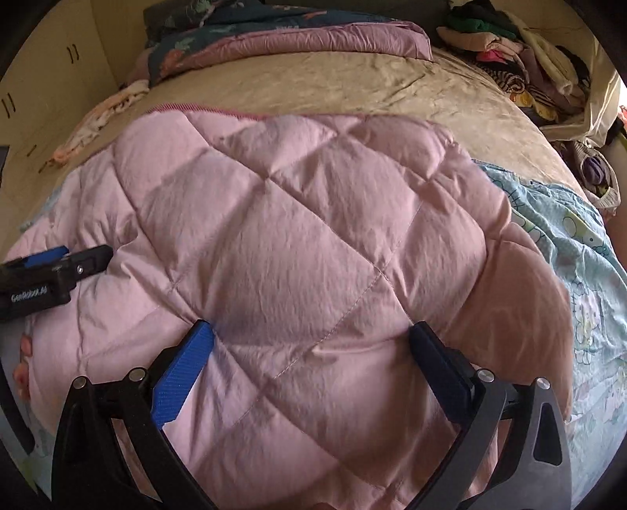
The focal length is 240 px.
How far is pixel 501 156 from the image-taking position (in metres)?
0.273

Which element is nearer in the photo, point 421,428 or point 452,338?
point 421,428

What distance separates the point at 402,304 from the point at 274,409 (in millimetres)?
71

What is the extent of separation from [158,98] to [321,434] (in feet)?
2.956

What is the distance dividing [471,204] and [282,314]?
0.406 feet

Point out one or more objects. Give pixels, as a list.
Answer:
- light blue cartoon-print sheet (577, 266)

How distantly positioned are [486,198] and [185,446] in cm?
21.8

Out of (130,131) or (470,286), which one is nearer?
(470,286)

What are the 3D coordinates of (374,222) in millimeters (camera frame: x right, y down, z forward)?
(29, -16, 107)

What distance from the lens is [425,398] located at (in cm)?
8.4

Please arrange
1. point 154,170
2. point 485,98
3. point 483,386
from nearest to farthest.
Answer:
point 483,386
point 154,170
point 485,98

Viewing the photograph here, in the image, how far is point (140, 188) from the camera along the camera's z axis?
127mm

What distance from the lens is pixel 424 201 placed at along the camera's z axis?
0.117 metres

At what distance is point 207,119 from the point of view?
0.518 feet

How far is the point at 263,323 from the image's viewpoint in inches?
3.78

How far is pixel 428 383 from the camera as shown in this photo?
80 millimetres

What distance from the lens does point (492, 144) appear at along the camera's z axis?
0.289m

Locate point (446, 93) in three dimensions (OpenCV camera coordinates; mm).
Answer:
(315, -381, 397)
